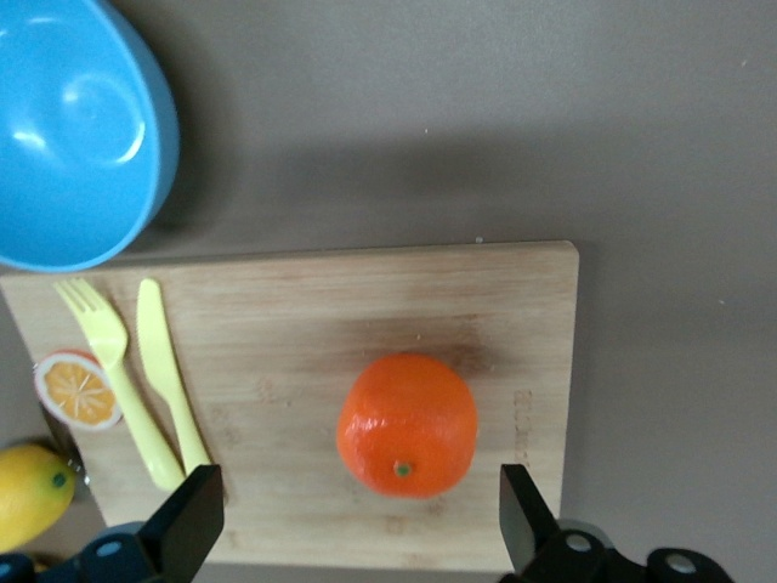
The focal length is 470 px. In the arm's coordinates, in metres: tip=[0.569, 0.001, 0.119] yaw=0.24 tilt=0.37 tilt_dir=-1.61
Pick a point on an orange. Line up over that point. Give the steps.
Orange: at (408, 418)
Where the gripper would land: (393, 326)
Error right in the image ≈ 0.013 m
Error up in the image ≈ -0.020 m
Image right, in the arm's axes = (cos(yaw), sin(yaw)) = (cos(0.24), sin(0.24)) = (0.971, 0.238)
Image up, in the arm's axes = (-sin(yaw), cos(yaw)) = (-0.238, 0.971)
Move = error right × image right + error up × image up = 0.013 × (0.971, 0.238) + (-0.020) × (-0.238, 0.971) = (0.017, -0.016) m
New position = tip + move = (0.569, 0.001) + (0.017, -0.016) = (0.586, -0.015) m
Distance to move = √(0.017² + (-0.016)²) = 0.023 m
Lined up before moving (within 0.02 m)? 0.023 ≥ 0.02, so no
